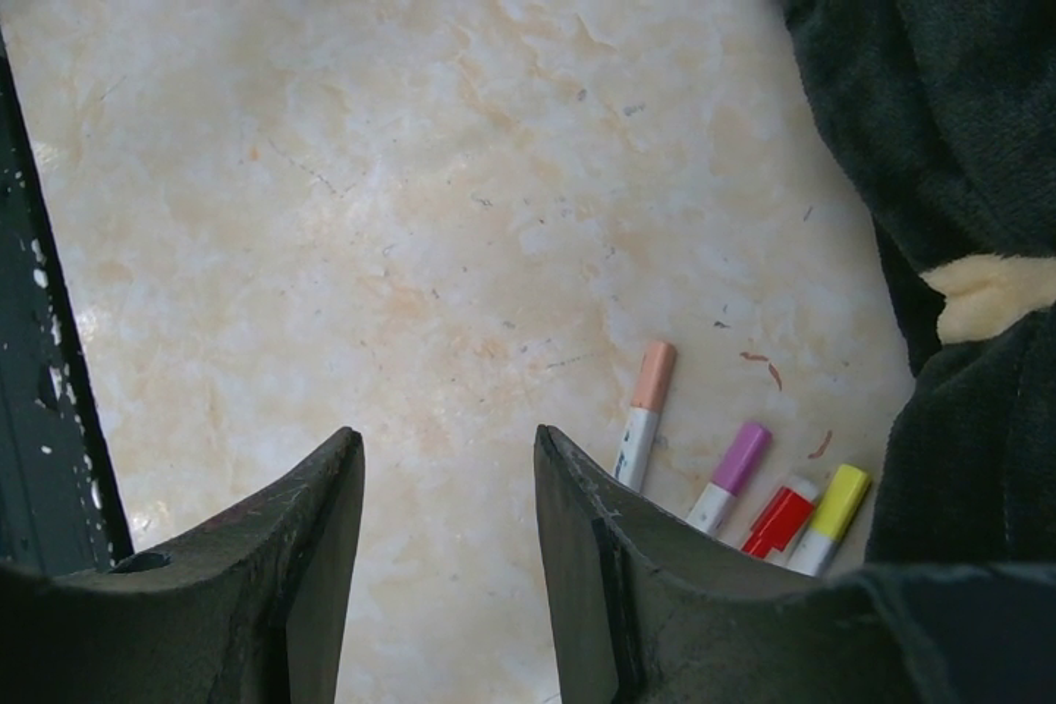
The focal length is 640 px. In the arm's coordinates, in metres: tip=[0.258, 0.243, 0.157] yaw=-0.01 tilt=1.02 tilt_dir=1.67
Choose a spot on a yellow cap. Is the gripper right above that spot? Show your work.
Yellow cap: at (848, 484)
Spot straight below the gripper: (507, 446)
Gap right in the image ≈ 0.138 m
Gap up in the image ≈ -0.015 m
Image right, in the arm's axes = (cos(yaw), sin(yaw)) = (cos(-0.01), sin(-0.01)) = (1.000, -0.010)
Image up, in the arm's axes = (-sin(yaw), cos(yaw)) = (0.010, 1.000)
Move = gap right * image right + gap up * image up = 0.138 * (1.000, -0.010) + (-0.015) * (0.010, 1.000) = (0.138, -0.016) m
Target = tip + move = (0.258, 0.243) + (0.138, -0.016) = (0.396, 0.227) m
Distance to move = sqrt(0.138^2 + (-0.016)^2) = 0.139 m
Lined up (within 0.02 m)? 0.139 >= 0.02, so no
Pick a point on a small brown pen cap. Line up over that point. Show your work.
Small brown pen cap: at (662, 352)
Spot straight below the gripper: (507, 446)
Gap right in the image ≈ 0.069 m
Gap up in the image ≈ 0.041 m
Image right, in the arm's axes = (cos(yaw), sin(yaw)) = (cos(-0.01), sin(-0.01)) = (1.000, -0.010)
Image up, in the arm's axes = (-sin(yaw), cos(yaw)) = (0.010, 1.000)
Move = gap right * image right + gap up * image up = 0.069 * (1.000, -0.010) + 0.041 * (0.010, 1.000) = (0.069, 0.040) m
Target = tip + move = (0.258, 0.243) + (0.069, 0.040) = (0.327, 0.283) m
Distance to move = sqrt(0.069^2 + 0.040^2) = 0.080 m
Already lined up (within 0.02 m)? 0.080 >= 0.02, so no
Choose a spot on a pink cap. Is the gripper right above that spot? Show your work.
Pink cap: at (739, 461)
Spot straight below the gripper: (507, 446)
Gap right in the image ≈ 0.098 m
Gap up in the image ≈ -0.006 m
Image right, in the arm's axes = (cos(yaw), sin(yaw)) = (cos(-0.01), sin(-0.01)) = (1.000, -0.010)
Image up, in the arm's axes = (-sin(yaw), cos(yaw)) = (0.010, 1.000)
Move = gap right * image right + gap up * image up = 0.098 * (1.000, -0.010) + (-0.006) * (0.010, 1.000) = (0.098, -0.007) m
Target = tip + move = (0.258, 0.243) + (0.098, -0.007) = (0.356, 0.236) m
Distance to move = sqrt(0.098^2 + (-0.007)^2) = 0.098 m
Lined up (within 0.02 m)? 0.098 >= 0.02, so no
